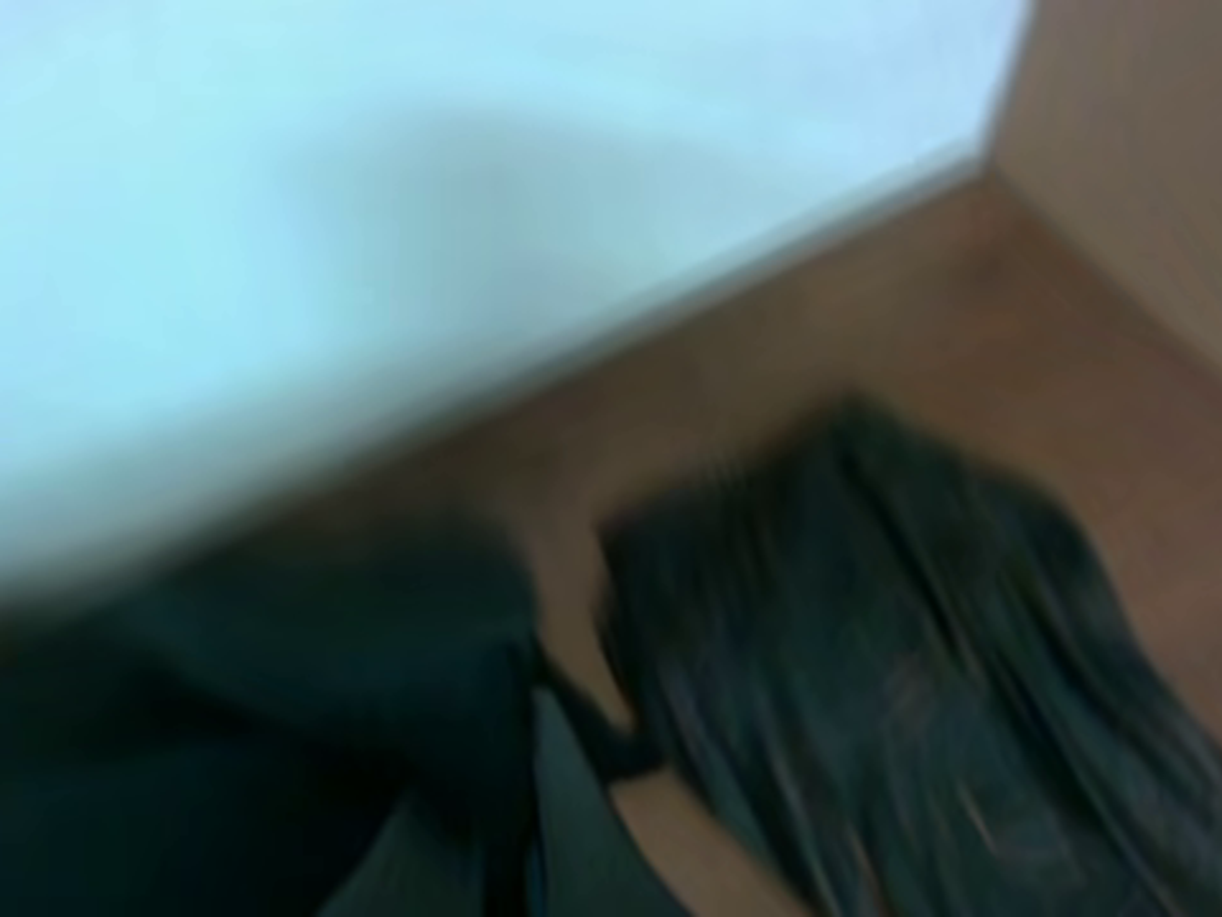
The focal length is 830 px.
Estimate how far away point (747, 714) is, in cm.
41.2
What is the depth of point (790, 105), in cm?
49.3
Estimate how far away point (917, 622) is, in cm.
41.2
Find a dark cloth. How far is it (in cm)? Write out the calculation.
Pixel: (917, 717)
Endpoints: (774, 867), (1116, 605)
Size in pixels = √((1116 − 774)² + (867 − 605)²) = 431 px
Physical size ≈ 22.6 cm
Depth = focal length × physical size / size in pixels = 830 × 22.6 / 431 = 43.5 cm
